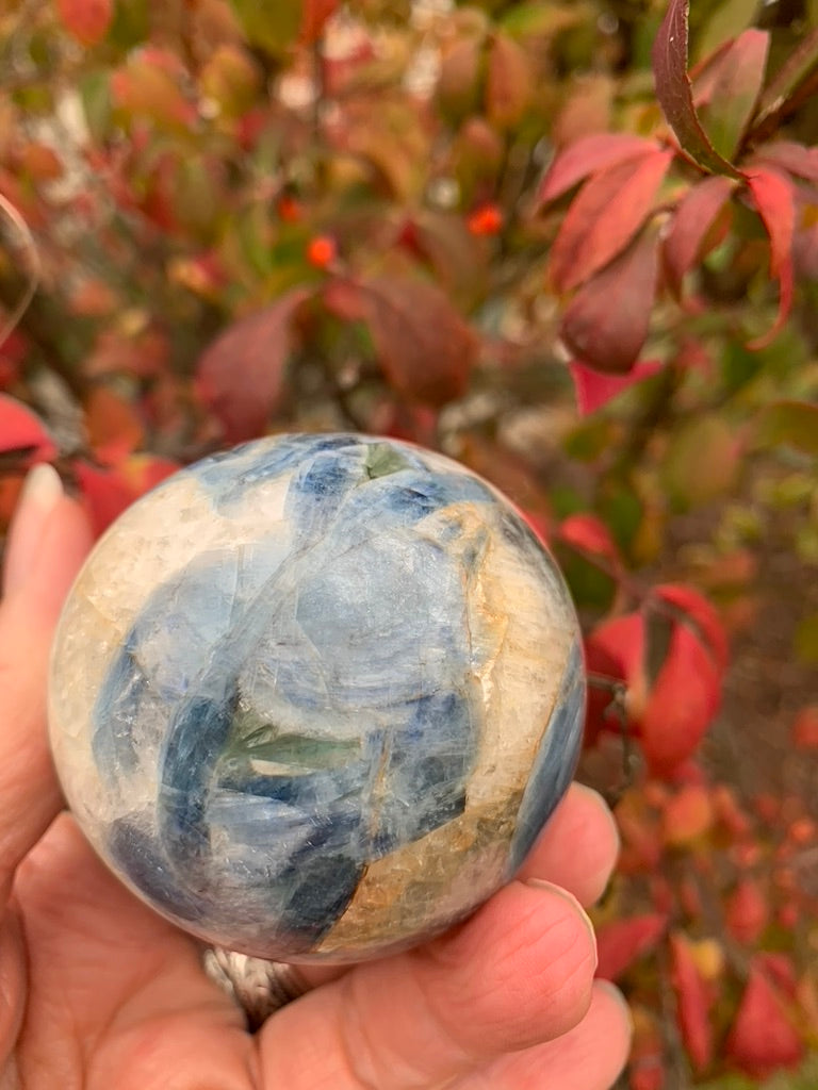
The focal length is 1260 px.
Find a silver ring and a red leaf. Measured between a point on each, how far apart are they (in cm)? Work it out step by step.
Silver ring: pixel (255, 983), depth ≈ 18.5 cm
Red leaf: pixel (665, 681), depth ≈ 17.8 cm
Difference in the image plane ≈ 7.4 cm
Depth difference = 18.5 - 17.8 = 0.7 cm
Distance = sqrt(difference in the image plane^2 + depth difference^2) = sqrt(7.4^2 + 0.7^2) = 7.4 cm
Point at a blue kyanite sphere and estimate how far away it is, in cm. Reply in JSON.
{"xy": [316, 696], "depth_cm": 13.3}
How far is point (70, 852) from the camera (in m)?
0.19
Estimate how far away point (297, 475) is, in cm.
14.6
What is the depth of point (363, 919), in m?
0.14
